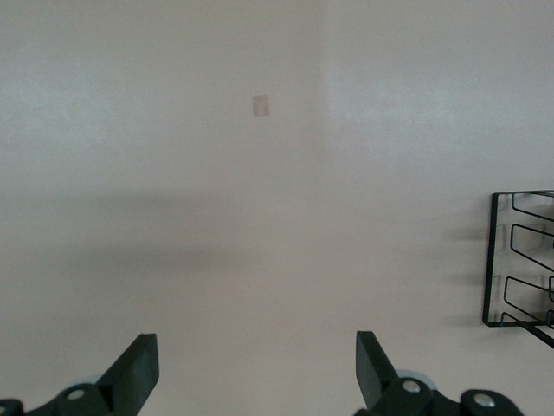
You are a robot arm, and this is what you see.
[request] distance from camera to the surface at (164, 386)? Report lengths in cm.
[reply] 58.2 cm
[request] Say the depth of the surface at (121, 25). Report lengths in cm.
[reply] 48.2 cm
[request] What is the distance between the camera and the surface at (129, 268)? Report lengths in cm.
[reply] 54.5 cm
[request] What is the Euclidean distance between the surface at (164, 386) and the surface at (129, 268)? Report lengths in cm.
[reply] 22.0 cm
[request] The surface at (121, 25) and the surface at (479, 313): distance? Report lengths in cm.
[reply] 72.2 cm
[request] Depth reading at the surface at (383, 232)? Report lengths in cm.
[reply] 53.7 cm
